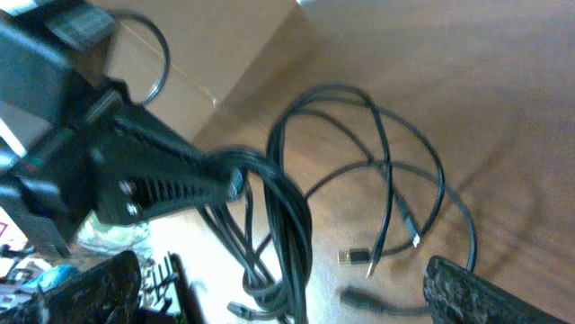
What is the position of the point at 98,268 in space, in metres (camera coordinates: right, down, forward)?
(-0.050, 0.029, 0.077)

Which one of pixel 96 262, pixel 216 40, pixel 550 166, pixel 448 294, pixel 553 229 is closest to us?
pixel 448 294

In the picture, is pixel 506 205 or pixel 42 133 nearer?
pixel 42 133

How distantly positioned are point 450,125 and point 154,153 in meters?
0.33

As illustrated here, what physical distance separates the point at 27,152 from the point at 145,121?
0.06 meters

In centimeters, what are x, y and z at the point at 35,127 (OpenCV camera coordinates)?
(-13.5, -1.8, 15.6)

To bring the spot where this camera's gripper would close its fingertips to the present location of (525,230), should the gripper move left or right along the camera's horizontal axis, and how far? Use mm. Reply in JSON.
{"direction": "right", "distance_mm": 203}

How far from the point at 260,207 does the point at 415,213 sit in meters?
0.26

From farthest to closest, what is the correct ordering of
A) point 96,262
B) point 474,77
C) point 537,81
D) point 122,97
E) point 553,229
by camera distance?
point 96,262
point 474,77
point 537,81
point 553,229
point 122,97

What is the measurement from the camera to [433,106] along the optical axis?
14.75 inches

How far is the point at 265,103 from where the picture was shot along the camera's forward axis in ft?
2.33

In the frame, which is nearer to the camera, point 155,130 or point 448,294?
point 448,294

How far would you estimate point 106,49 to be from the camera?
141 mm

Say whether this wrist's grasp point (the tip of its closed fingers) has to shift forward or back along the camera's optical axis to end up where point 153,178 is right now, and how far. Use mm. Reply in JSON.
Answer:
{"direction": "forward", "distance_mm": 69}

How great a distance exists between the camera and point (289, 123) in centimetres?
58.8

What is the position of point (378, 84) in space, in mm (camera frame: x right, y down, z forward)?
(152, -125, 471)

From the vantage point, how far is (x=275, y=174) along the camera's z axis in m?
0.15

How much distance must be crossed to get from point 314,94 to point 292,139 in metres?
0.11

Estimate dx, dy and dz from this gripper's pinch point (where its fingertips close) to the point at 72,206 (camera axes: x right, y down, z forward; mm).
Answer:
(-105, -12, 48)

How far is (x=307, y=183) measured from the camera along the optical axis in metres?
0.46

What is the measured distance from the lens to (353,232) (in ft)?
1.17

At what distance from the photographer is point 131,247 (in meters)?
2.23

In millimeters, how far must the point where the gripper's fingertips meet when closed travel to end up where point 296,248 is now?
62

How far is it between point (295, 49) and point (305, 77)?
0.16 meters

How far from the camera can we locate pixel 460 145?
0.32 metres
